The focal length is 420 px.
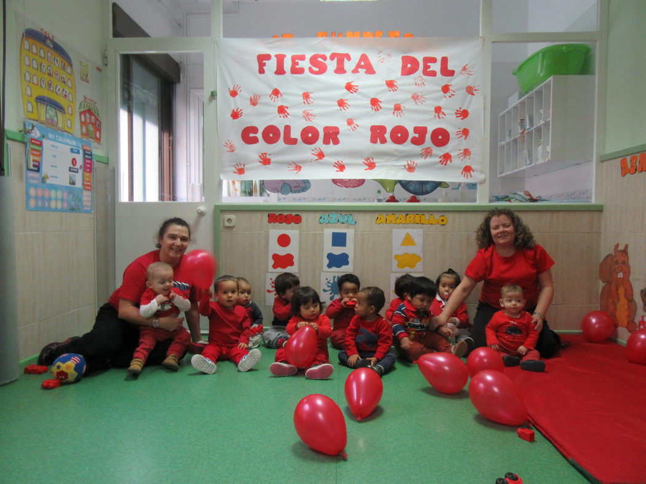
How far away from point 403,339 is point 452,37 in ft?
7.41

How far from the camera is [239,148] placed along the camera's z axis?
3232 millimetres

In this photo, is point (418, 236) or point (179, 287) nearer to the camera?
point (179, 287)

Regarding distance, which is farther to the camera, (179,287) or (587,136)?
(587,136)

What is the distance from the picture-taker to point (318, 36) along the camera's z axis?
3.22 m

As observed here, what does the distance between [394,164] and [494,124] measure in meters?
2.60

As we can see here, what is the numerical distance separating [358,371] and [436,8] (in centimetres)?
416

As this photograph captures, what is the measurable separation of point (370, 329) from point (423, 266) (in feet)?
3.01

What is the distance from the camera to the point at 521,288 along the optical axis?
2.54 metres

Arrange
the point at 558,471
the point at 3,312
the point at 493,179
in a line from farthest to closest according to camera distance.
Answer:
the point at 493,179, the point at 3,312, the point at 558,471

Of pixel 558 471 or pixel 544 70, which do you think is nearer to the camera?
pixel 558 471

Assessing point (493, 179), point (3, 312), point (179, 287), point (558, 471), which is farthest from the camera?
point (493, 179)

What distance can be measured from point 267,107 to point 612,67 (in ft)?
8.39

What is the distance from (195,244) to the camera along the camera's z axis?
10.7ft

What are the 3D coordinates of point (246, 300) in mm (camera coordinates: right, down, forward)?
(-507, 386, 2797)

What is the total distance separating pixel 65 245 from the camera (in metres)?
2.75

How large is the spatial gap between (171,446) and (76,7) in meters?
2.96

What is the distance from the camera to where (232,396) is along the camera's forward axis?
200 cm

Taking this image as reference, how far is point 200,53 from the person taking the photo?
10.7ft

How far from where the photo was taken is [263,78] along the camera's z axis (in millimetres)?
3207

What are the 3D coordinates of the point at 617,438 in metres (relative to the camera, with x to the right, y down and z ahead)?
(1.08, 0.72, 1.55)

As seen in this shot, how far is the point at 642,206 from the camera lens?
2689 mm

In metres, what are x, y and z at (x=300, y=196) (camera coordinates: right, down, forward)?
(-0.18, -0.36, 3.33)
